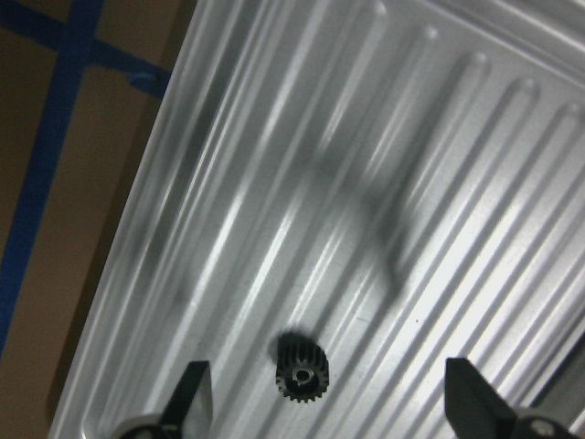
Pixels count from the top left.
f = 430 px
> Now find how far the point at (208,199) is from the point at (308,157).
A. 0.4 inches
B. 3.1 inches
C. 0.8 inches
D. 1.6 inches
D
> Okay, the point at (420,407) versus the point at (21,146): which one's closer to the camera?
A. the point at (420,407)
B. the point at (21,146)
B
> How far into the scene is the point at (40,315), counting from the camera?
A. 10.9 inches
B. 4.3 inches
C. 6.9 inches
D. 2.7 inches
C
> What's the range from the camera to the point at (489,268)?
A. 29.2 inches
B. 61.5 inches
C. 13.8 inches
D. 6.6 inches
D
> Work out how far the point at (111,24) is from the camera's viewpoint.
A. 5.6 inches
B. 3.2 inches
A
> Estimate the distance between the camera and the point at (308,157).
A. 3.4 inches
B. 1.9 inches
C. 6.1 inches
C
> What's the distance to the point at (208,199) from the camera position?
A. 10.8 inches
B. 6.2 inches
C. 3.6 inches
D. 18.7 inches
B
